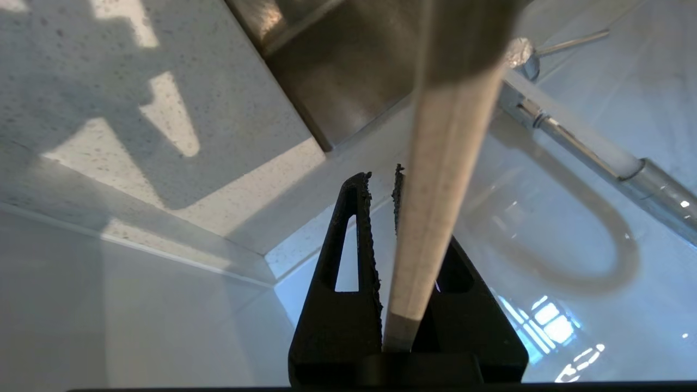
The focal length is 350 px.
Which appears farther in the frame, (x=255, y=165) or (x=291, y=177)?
(x=291, y=177)

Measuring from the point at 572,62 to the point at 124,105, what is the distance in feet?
1.91

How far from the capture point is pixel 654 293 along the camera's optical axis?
404mm

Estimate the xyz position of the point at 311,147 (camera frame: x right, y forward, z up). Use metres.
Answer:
(-0.042, 0.398, 0.056)

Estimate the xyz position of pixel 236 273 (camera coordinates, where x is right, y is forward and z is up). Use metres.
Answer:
(-0.133, 0.416, -0.090)

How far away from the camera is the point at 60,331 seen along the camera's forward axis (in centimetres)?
18.4

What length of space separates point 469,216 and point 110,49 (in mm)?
425

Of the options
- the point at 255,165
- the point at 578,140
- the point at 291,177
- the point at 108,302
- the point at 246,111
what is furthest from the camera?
the point at 291,177

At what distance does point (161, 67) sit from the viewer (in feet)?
0.77

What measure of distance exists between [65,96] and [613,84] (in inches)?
24.86

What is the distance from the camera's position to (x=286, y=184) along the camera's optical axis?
42.2 centimetres

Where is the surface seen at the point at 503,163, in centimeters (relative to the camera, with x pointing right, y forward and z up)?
(22.0, 49.6, 4.8)

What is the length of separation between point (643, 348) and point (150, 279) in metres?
0.51

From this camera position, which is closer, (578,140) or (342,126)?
(578,140)

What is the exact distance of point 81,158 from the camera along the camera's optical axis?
0.25m

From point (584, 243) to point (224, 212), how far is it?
0.44 metres

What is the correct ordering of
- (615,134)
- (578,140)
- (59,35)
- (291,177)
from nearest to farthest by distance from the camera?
(59,35) < (578,140) < (291,177) < (615,134)

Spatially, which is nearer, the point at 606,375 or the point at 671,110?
the point at 606,375

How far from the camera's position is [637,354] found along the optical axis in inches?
15.29

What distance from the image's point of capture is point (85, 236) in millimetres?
241

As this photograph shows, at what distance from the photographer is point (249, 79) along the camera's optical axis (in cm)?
28.3

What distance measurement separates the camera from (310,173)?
1.421 ft

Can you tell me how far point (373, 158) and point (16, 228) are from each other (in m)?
0.38
